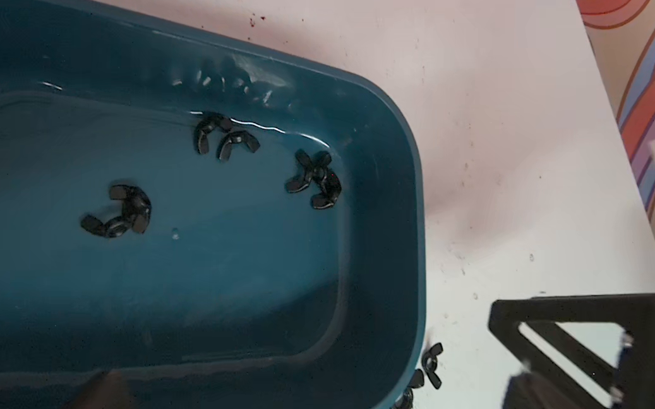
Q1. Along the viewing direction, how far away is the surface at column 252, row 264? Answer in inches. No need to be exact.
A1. About 10 inches.

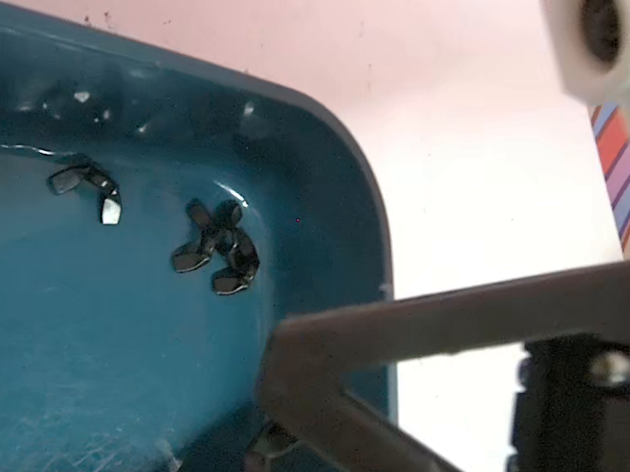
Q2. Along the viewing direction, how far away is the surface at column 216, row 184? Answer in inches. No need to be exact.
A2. About 9 inches.

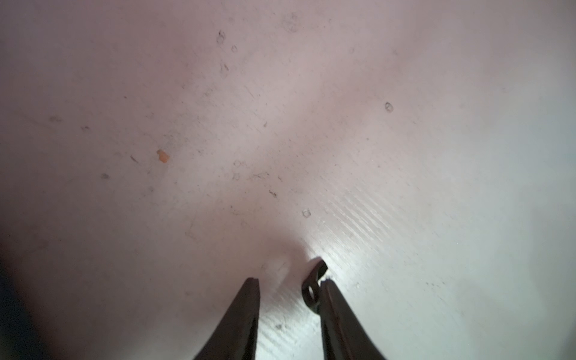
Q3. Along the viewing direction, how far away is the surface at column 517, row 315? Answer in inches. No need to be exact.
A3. About 5 inches.

